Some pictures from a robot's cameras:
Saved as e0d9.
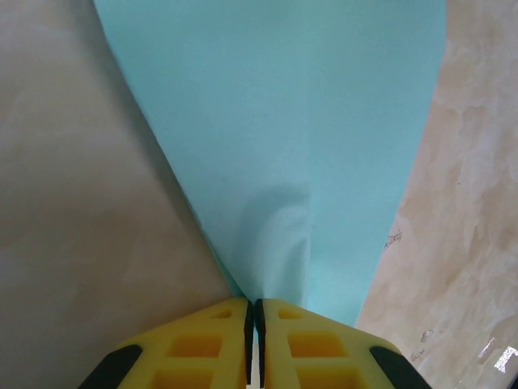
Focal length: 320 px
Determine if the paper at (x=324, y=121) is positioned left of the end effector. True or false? false
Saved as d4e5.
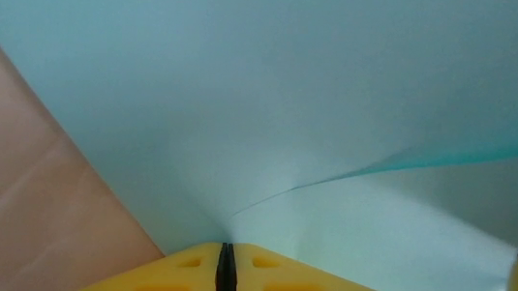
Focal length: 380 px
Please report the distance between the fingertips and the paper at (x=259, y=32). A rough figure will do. approx. 0.06 meters
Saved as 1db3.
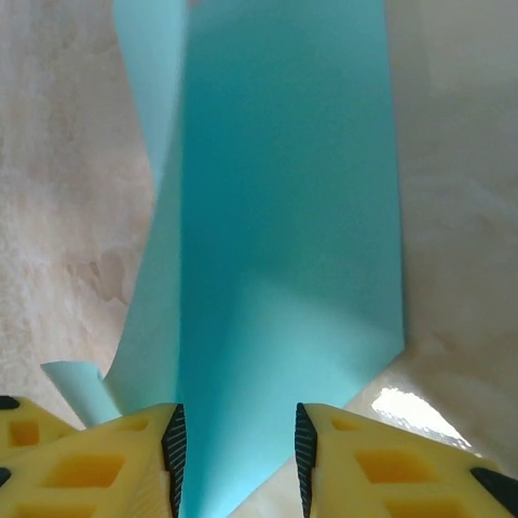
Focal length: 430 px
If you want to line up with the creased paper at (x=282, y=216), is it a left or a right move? right
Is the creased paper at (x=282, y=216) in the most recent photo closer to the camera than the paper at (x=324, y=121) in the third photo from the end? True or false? false
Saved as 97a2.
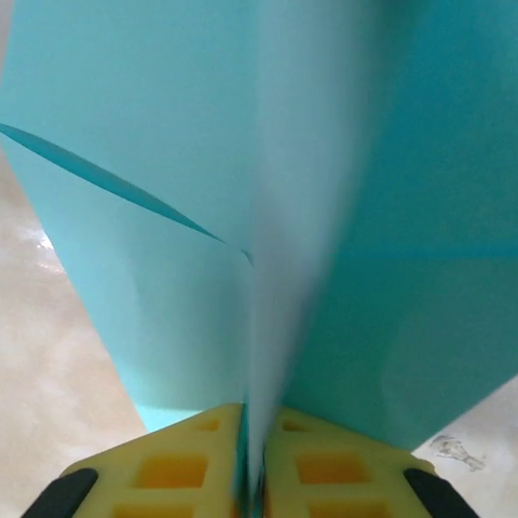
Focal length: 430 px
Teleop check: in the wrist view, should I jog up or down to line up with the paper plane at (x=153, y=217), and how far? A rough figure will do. up 0.04 meters
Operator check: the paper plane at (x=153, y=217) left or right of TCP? left
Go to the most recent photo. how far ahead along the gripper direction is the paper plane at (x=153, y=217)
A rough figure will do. approx. 0.01 meters
